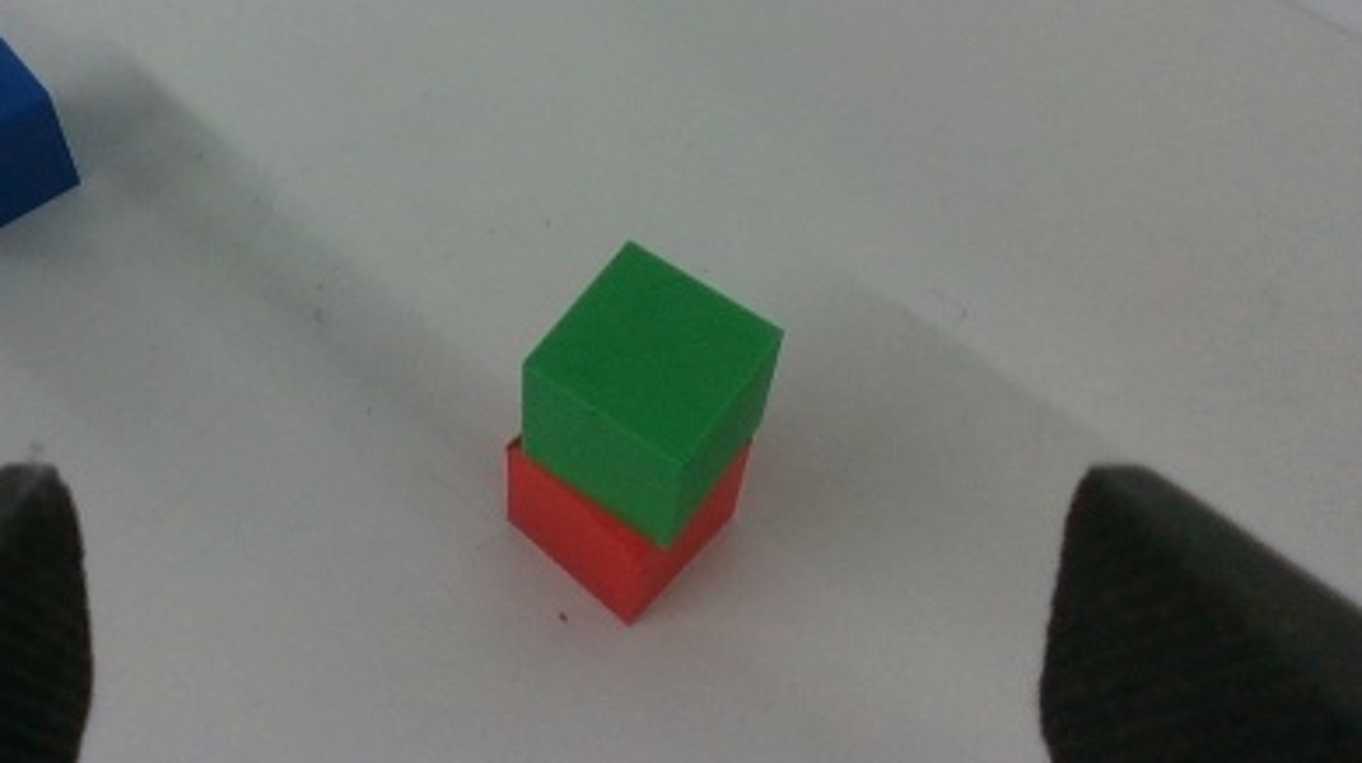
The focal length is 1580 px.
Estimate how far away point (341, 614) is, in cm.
47.1
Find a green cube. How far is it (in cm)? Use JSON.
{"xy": [649, 365], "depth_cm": 40.3}
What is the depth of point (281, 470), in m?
0.499
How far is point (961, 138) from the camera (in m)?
0.574
